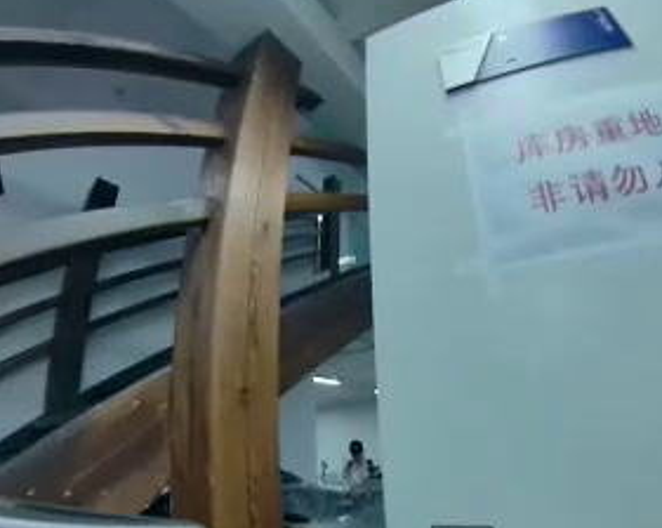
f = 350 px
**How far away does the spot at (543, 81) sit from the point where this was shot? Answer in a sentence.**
The distance from the camera to the spot at (543, 81) is 43.4 cm.

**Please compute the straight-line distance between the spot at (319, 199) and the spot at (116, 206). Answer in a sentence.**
The 3D distance between the spot at (319, 199) and the spot at (116, 206) comes to 142.5 cm.

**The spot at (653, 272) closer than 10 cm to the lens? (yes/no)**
No

